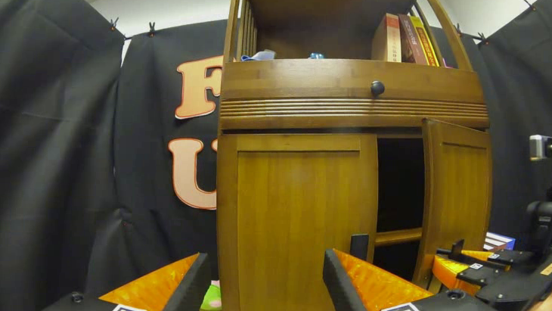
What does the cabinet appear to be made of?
Wood

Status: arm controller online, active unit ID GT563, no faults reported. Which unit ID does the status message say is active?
GT563

From the camera's point of view, is the shoe cabinet at (348, 96) more than 0.25 metres away?
yes

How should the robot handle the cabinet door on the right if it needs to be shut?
Push it gently until closed

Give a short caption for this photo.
Robot grippers facing a brown cabinet

